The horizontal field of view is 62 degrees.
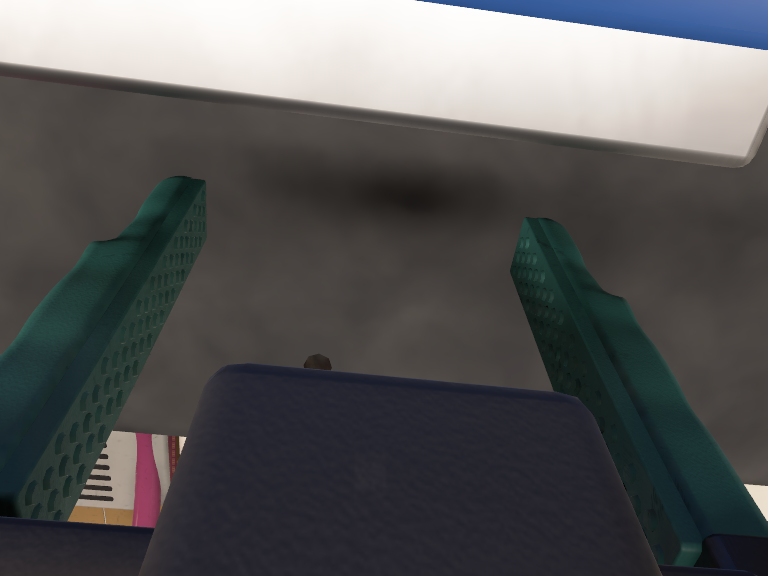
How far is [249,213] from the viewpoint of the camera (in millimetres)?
221

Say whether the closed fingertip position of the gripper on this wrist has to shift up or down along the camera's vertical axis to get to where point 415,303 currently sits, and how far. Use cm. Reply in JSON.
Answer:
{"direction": "down", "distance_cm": 2.2}

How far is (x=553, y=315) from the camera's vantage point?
0.136 m

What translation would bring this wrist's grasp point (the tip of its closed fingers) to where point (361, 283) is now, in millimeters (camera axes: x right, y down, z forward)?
(-3, 14, 68)

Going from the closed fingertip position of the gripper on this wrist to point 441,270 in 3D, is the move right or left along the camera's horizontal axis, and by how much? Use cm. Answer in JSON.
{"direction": "right", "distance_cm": 2.6}

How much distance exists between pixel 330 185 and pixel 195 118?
0.048m

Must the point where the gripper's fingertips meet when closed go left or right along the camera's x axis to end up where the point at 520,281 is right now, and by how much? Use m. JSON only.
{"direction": "right", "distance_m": 0.040}

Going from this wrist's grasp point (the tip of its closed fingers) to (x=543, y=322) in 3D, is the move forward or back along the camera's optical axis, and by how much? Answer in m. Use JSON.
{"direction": "back", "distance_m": 0.025}

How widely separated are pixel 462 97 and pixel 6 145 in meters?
0.175

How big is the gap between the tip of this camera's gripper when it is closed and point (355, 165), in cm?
5.1

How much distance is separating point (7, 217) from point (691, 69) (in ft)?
0.706

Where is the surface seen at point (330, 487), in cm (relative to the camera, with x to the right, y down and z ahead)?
(-0.3, 1.3, 4.1)

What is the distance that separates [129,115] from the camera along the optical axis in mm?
203

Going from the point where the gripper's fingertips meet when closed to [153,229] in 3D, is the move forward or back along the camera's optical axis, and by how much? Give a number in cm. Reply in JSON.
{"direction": "back", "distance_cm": 3.5}

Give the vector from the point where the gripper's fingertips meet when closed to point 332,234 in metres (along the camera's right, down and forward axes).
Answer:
(-0.013, -0.003, 0.058)

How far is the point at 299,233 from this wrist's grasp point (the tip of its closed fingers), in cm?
6.2

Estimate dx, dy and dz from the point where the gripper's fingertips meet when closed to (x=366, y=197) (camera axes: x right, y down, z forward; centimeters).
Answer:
(-0.1, -1.5, 5.1)

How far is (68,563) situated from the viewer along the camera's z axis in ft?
0.188

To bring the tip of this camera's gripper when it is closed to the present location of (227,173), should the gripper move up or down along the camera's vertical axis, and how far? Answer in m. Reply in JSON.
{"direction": "up", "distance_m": 0.022}

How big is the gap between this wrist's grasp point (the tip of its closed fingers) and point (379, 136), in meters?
0.052
